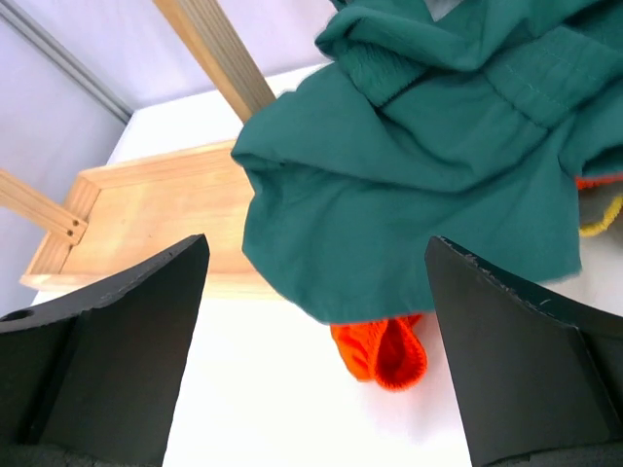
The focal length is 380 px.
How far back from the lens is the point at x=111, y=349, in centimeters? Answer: I'd say 8.2 centimeters.
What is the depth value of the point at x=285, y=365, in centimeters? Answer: It's 41.9 centimeters away.
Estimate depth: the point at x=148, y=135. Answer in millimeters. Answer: Its depth is about 793 millimeters.
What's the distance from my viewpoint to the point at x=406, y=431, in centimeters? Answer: Somewhere near 33.7 centimeters.
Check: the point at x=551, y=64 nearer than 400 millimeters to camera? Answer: yes
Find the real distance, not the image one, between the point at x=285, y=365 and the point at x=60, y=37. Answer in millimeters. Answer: approx 771 millimeters
